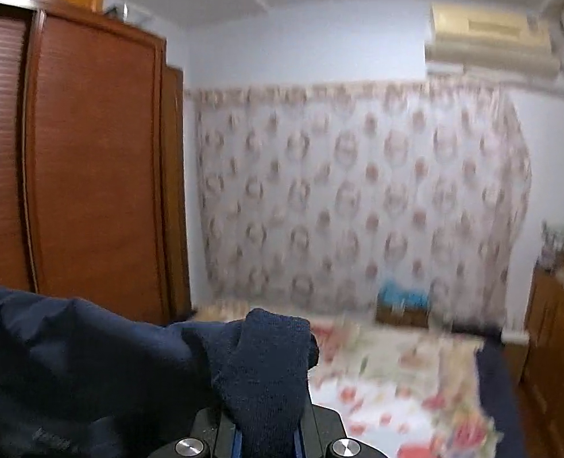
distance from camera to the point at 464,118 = 1931 millimeters
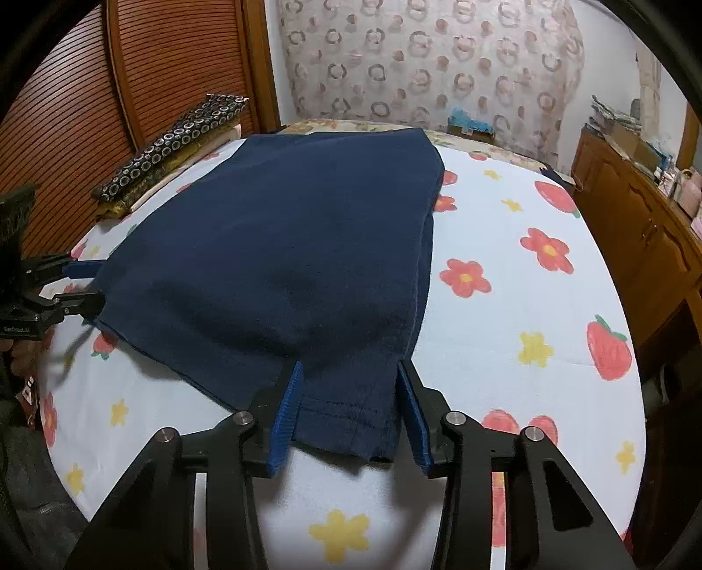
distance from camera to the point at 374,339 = 139 millimeters
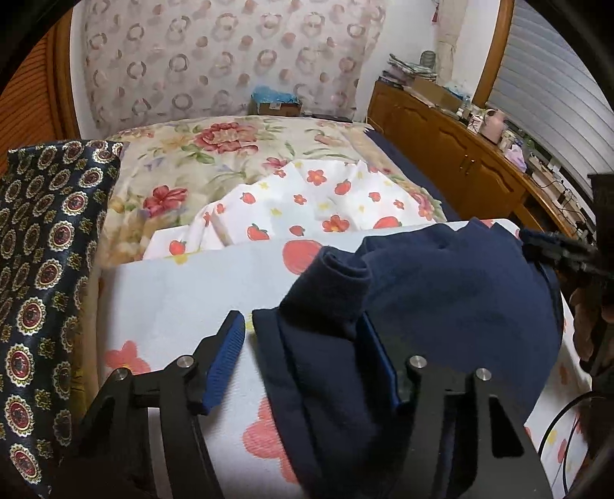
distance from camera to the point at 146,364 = 95 millimeters
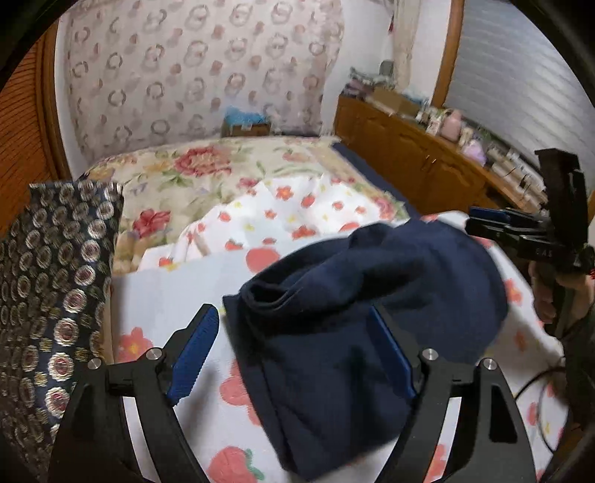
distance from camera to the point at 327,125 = 1881 millimeters
